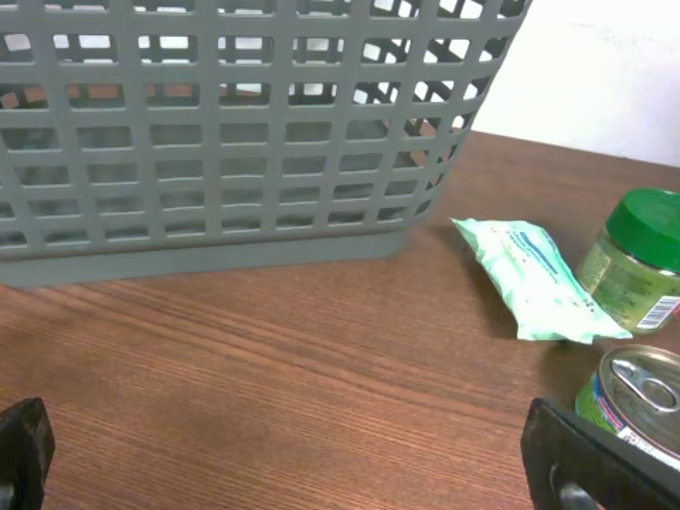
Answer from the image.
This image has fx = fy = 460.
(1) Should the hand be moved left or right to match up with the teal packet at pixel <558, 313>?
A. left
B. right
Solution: B
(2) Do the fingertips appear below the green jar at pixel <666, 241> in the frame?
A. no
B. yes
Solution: B
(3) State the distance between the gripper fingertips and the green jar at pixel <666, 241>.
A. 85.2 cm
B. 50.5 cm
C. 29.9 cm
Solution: C
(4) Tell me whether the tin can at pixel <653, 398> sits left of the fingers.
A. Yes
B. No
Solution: B
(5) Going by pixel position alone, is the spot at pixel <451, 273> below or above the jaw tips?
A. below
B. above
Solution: B
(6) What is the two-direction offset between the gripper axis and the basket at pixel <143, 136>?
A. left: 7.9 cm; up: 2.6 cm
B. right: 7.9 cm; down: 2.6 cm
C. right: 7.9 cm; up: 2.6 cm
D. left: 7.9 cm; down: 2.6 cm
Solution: A
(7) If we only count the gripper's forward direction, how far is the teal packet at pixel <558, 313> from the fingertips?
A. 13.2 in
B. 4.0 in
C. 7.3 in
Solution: C
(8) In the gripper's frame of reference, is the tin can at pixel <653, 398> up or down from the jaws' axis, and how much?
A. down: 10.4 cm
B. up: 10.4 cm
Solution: A
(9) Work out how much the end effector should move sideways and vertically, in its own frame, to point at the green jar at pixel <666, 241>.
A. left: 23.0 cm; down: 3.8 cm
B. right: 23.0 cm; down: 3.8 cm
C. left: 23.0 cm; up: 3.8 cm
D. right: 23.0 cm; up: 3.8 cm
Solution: B
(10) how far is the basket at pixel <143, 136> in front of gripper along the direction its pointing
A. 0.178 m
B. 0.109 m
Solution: A
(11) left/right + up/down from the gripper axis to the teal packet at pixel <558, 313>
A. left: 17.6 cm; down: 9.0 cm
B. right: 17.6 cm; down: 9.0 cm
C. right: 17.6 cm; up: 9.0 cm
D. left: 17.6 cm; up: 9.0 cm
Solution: B
